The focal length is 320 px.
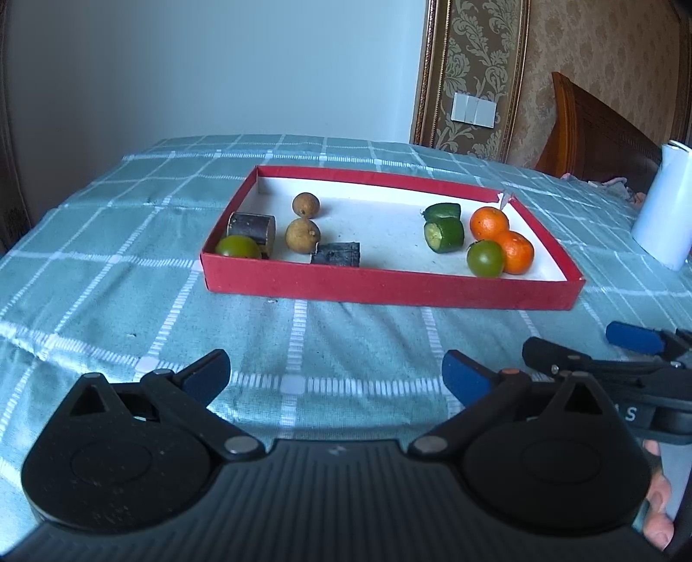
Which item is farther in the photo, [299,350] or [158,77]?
[158,77]

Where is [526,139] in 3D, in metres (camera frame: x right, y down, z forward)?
(0.727, -0.514, 1.012)

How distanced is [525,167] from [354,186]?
3.542 feet

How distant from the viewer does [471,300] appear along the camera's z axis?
225 millimetres

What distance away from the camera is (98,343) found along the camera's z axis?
16.9 cm

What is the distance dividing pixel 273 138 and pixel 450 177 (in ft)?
1.185

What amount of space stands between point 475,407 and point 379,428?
9.1 centimetres

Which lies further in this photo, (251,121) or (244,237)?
(251,121)

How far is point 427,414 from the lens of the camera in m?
0.159

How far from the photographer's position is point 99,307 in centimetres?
19.6

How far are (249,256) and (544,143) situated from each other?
4.383 feet

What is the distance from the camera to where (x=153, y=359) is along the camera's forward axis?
0.555ft

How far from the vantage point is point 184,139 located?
0.612 meters

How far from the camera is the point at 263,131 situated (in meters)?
0.810

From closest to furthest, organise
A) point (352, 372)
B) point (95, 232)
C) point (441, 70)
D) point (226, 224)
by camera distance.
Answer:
point (352, 372)
point (226, 224)
point (95, 232)
point (441, 70)

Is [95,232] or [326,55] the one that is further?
[326,55]

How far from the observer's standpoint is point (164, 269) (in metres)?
0.242

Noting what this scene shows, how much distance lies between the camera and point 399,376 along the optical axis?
0.180 meters

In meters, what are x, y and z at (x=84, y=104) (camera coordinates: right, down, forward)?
(-0.693, -0.464, 0.589)

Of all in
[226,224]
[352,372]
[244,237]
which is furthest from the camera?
[226,224]

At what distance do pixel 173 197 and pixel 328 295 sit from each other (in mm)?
252

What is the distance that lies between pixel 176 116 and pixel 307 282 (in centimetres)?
77.3

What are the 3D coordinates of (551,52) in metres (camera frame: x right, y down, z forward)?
(0.825, -0.848, 0.811)
